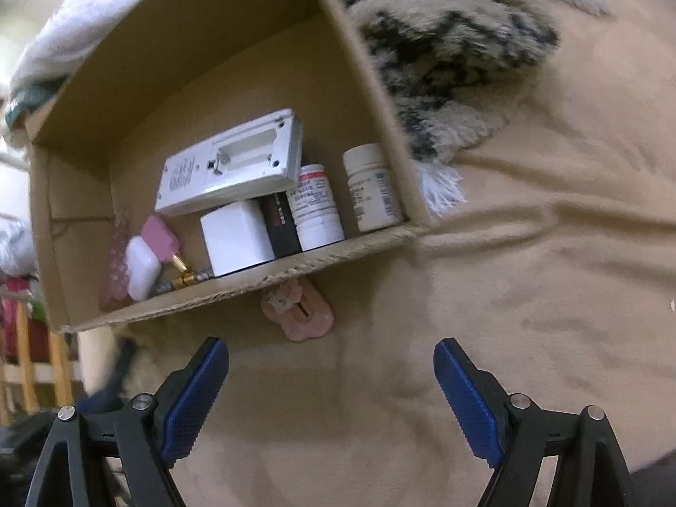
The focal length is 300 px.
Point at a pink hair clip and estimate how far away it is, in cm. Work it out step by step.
Pixel: (299, 312)
Edge pixels: (279, 326), (320, 293)
Size in the image = √((320 − 279)² + (326 − 293)²) = 53 px
Physical size ≈ 3.3 cm
Depth = focal length × physical size / size in the image = 300 × 3.3 / 53 = 18.7 cm
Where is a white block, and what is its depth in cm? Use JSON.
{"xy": [237, 238], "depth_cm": 17.6}
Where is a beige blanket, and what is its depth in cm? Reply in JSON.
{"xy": [503, 314], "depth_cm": 13.7}
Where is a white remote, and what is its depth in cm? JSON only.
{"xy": [230, 168], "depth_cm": 16.1}
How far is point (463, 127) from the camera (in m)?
0.15
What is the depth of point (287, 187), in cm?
15.8
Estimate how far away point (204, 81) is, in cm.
19.6
